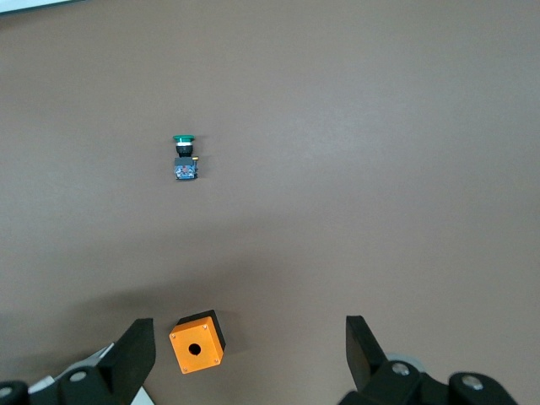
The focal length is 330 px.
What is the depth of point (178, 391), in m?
0.648
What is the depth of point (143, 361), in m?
0.139
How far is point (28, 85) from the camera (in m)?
0.597
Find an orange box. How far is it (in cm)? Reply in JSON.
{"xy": [197, 341], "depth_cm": 56.9}
